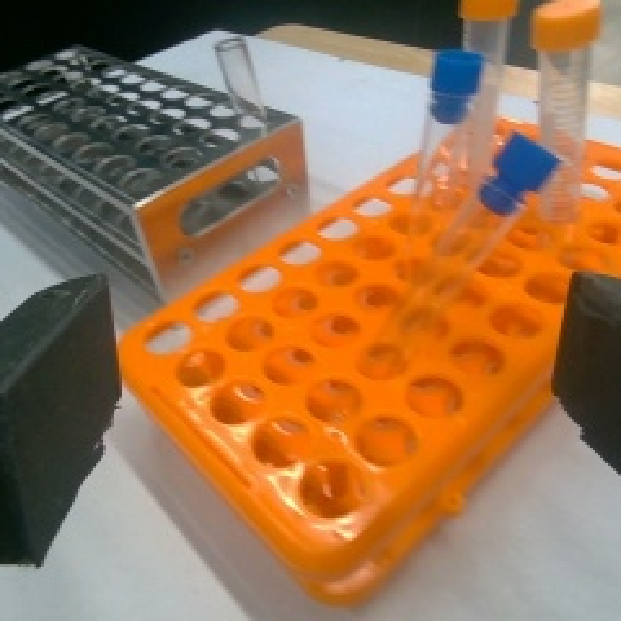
the on-screen vertical direction for getting the orange rack at x=345, y=451 to the blue cap at x=523, y=164 is up
Compared with the orange rack at x=345, y=451, the orange cap at x=565, y=27 sits to the right in the photo.
In this picture, the orange rack at x=345, y=451 is positioned, with respect to the blue cap at x=523, y=164, to the left.
Looking at the image, the orange rack at x=345, y=451 is positioned relative to the orange cap at x=565, y=27 in this vertical direction: down.
